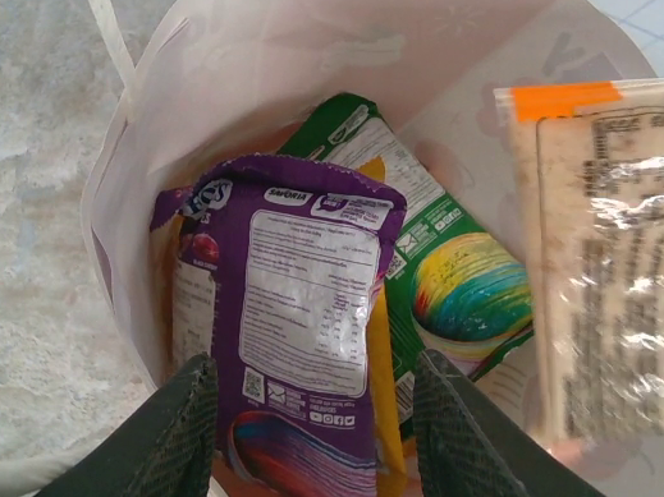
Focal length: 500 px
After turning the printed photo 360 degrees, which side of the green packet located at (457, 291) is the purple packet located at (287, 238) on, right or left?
left
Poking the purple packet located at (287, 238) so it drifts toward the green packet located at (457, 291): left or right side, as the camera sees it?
left
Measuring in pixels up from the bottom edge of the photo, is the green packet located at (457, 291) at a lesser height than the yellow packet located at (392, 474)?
no
